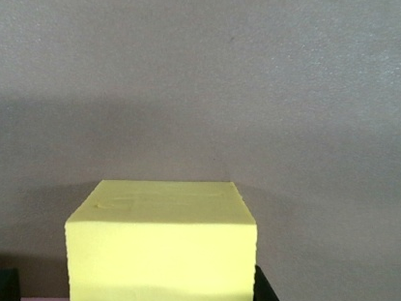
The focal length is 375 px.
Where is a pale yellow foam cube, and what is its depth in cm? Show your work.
Pixel: (163, 262)
Edge pixels: (67, 273), (254, 273)
Span in the image = 254 - 67 = 187 px
True span: about 6.0 cm
Depth = focal length * true span / span in the image = 375 * 6.0 / 187 = 12.0 cm
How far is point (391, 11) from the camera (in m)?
0.16
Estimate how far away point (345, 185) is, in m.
0.17
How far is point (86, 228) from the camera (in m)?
0.12
